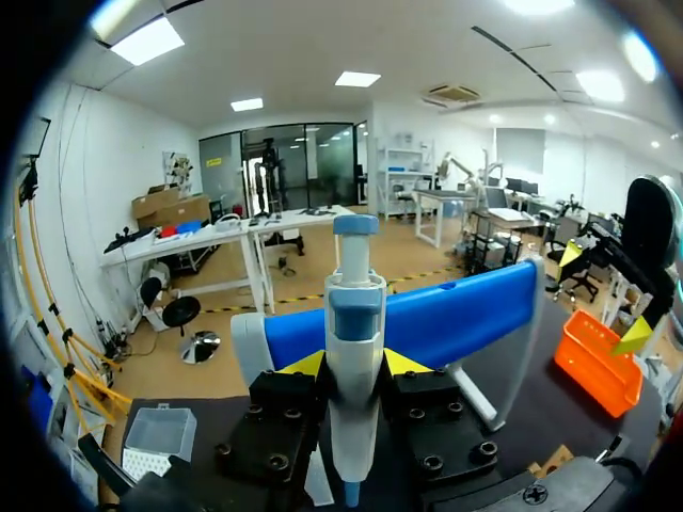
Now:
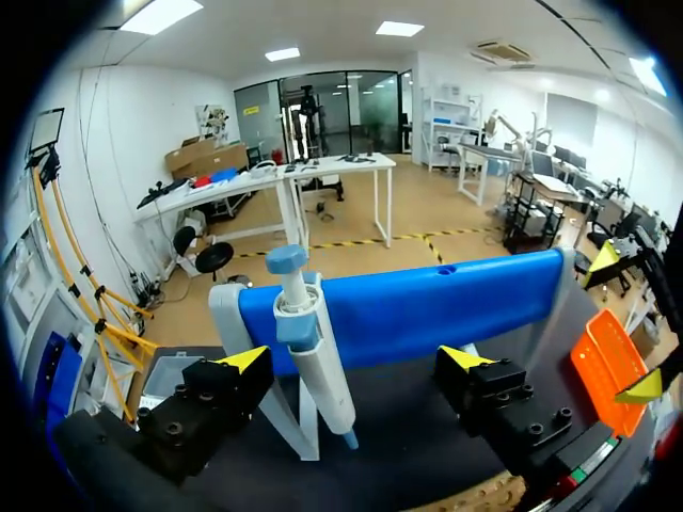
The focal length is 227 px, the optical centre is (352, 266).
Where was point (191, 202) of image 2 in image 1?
[157, 252]
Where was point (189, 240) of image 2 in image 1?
[155, 292]
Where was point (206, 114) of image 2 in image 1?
[172, 162]
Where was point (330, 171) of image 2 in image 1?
[292, 224]
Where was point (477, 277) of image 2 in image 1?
[470, 289]
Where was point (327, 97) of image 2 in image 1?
[285, 151]
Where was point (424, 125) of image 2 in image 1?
[379, 175]
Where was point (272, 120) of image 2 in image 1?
[234, 173]
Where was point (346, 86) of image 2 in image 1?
[304, 139]
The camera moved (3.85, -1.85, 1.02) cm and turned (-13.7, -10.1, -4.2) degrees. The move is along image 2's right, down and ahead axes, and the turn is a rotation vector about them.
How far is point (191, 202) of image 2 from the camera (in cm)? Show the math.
In image 1: (157, 252)
Lens distortion: too large to triangulate
Depth by eye: about 136.5 cm
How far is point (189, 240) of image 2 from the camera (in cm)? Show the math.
In image 1: (155, 292)
Lens distortion: too large to triangulate
Depth by eye: about 131.8 cm
